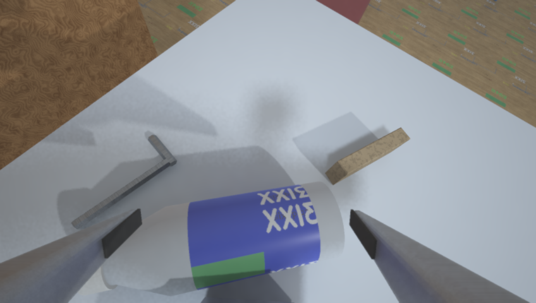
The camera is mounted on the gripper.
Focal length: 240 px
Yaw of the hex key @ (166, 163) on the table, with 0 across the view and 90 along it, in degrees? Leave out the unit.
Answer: 43
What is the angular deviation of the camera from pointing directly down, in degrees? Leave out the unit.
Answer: 25
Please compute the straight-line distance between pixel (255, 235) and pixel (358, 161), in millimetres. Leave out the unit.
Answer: 96
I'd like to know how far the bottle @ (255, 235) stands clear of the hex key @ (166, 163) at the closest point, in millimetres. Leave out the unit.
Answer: 24
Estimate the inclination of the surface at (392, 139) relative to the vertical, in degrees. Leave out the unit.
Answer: 90
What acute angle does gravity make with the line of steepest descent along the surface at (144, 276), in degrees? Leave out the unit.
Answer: 49
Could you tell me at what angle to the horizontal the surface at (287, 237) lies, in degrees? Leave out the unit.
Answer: 18
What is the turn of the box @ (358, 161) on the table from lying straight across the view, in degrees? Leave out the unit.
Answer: 29
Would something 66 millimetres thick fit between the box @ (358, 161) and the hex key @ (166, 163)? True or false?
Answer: True
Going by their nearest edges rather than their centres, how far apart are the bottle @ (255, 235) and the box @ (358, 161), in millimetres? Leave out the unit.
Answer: 23
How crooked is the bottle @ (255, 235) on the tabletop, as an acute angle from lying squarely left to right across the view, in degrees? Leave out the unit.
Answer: 11
